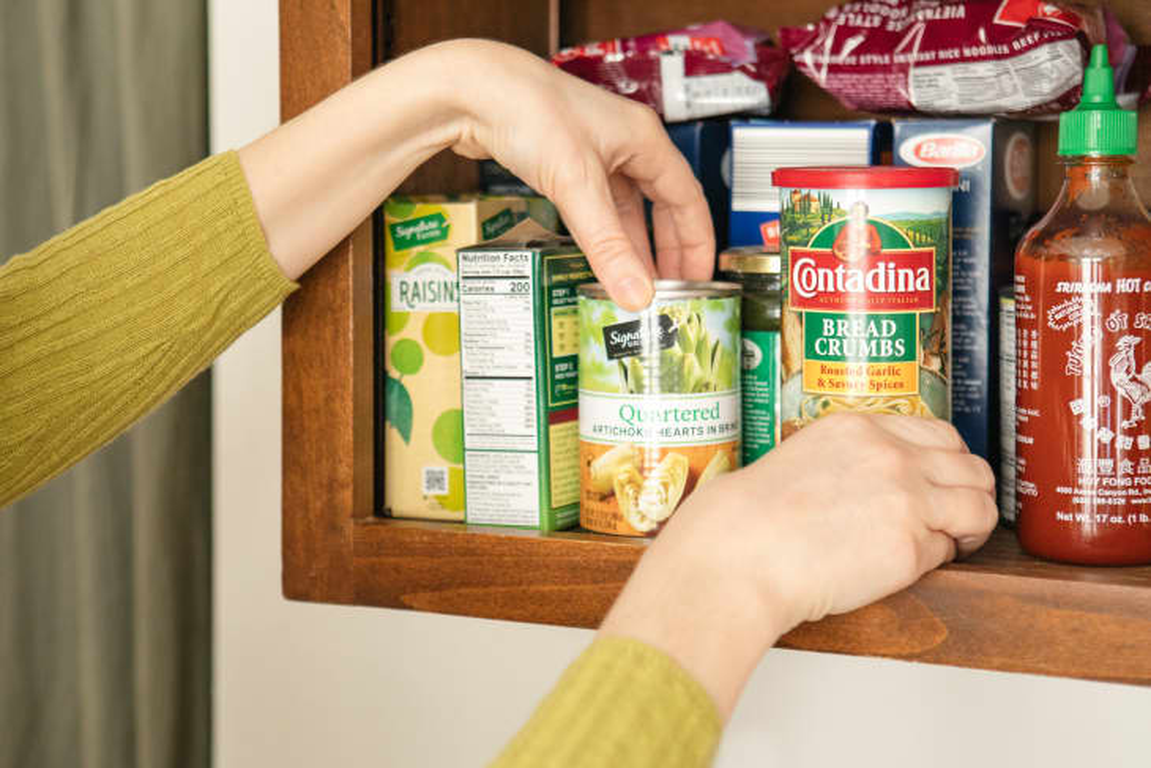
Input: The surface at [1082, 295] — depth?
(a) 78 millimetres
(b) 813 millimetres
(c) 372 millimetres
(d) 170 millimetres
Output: (b) 813 millimetres
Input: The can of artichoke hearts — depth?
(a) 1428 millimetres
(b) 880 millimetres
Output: (b) 880 millimetres
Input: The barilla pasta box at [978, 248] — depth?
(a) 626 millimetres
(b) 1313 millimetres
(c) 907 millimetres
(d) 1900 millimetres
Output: (c) 907 millimetres
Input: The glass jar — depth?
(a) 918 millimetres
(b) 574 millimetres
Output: (a) 918 millimetres
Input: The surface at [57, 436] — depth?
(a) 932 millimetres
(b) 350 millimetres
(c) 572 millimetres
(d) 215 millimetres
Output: (a) 932 millimetres
